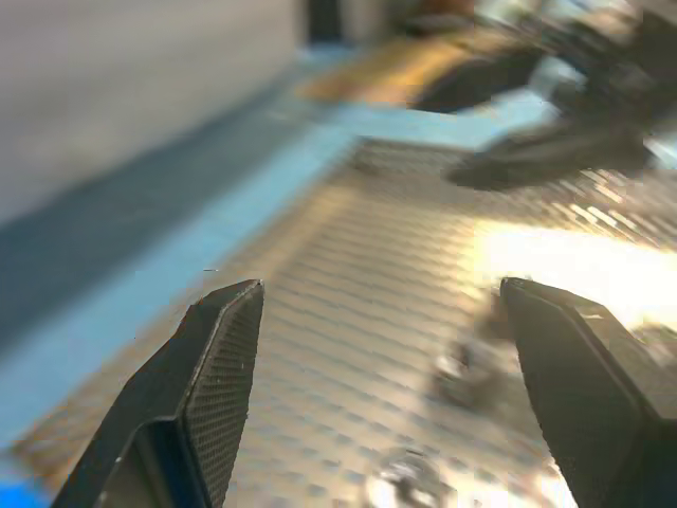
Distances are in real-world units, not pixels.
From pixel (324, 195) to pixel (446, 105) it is 22.1 cm.
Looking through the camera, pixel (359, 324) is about 29.0 cm away.
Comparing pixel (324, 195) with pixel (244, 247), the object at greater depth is pixel (324, 195).
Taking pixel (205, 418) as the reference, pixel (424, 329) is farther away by 21.1 cm.
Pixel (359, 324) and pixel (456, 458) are 10.8 cm apart.
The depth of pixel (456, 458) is 21.1 cm.
